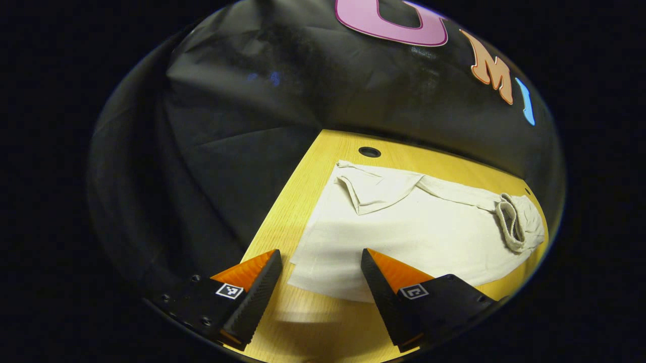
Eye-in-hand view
Which is the far one, the wooden table seen at <303, 196> or pixel <357, 212>?
Answer:
wooden table seen at <303, 196>
Can you tell me whether pixel <456, 148> or pixel <413, 251> is closer to the camera?
Answer:
pixel <413, 251>
The wooden table seen at <303, 196> to pixel <208, 158>, how far in cm? Just the number.
Answer:
36.1
Need the closer of pixel <362, 147> and pixel <301, 240> to the camera.
Answer:
pixel <301, 240>
Nearer to camera: pixel <248, 270>, or pixel <208, 158>?
Answer:
pixel <248, 270>
